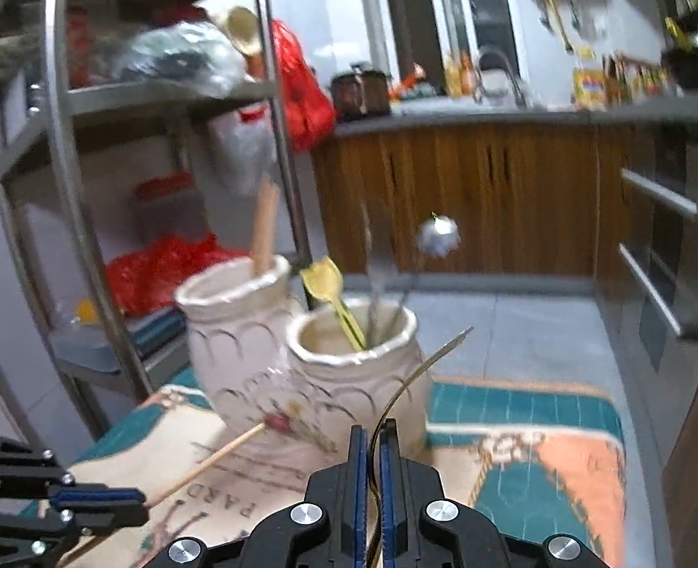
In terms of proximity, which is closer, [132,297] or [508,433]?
[508,433]

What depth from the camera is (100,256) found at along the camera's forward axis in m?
0.469

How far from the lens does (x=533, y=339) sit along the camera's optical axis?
49.47 inches

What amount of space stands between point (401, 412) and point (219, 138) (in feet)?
3.223

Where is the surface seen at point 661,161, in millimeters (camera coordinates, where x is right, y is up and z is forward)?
(645, 290, 609)

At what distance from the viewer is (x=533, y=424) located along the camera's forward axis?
250mm

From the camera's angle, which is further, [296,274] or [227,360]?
[296,274]

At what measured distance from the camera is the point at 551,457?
0.716 ft

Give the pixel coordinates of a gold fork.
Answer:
(413,374)

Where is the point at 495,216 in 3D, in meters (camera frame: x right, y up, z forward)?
(0.584, 0.284, 1.497)

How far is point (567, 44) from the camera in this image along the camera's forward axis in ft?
4.848

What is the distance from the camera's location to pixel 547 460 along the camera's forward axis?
217 mm

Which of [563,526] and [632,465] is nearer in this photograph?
[563,526]

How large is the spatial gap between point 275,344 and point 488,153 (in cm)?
141.9

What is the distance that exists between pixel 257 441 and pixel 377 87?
1706 millimetres

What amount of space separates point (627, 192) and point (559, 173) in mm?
463

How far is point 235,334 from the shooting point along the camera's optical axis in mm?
237

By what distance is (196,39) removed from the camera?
54.5 cm
